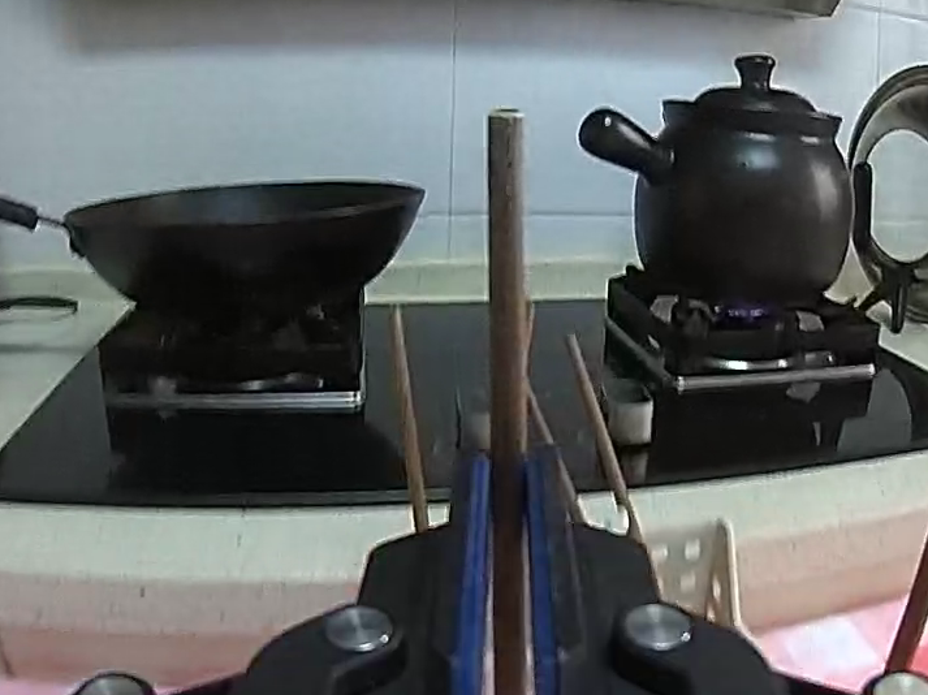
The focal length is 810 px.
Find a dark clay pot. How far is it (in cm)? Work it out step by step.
Pixel: (746, 208)
Edge pixels: (697, 98), (772, 305)
Size in the image = sqrt((772 - 697)^2 + (305 - 98)^2) = 220 px
Real size: about 19.3 cm
Depth = focal length * real size / size in the image = 810 * 19.3 / 220 = 71.1 cm
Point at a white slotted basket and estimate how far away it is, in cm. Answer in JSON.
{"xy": [695, 560], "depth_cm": 36.2}
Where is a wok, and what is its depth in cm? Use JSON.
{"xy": [276, 249], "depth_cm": 54.4}
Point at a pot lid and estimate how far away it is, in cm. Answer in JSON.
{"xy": [768, 108], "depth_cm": 66.5}
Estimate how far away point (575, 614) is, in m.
0.080
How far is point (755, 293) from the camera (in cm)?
68.1
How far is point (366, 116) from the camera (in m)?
0.929
